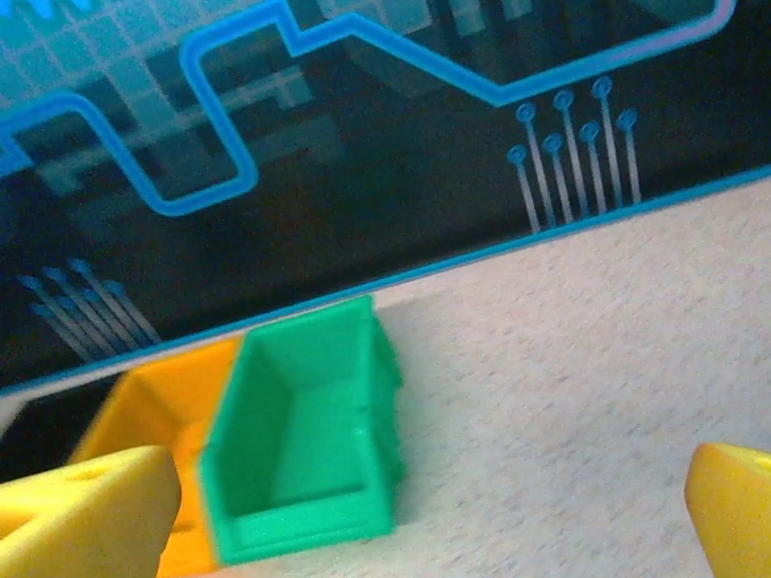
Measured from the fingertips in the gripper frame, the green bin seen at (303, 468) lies 3.8 inches to the left, 9.4 inches down and 9.1 inches forward.
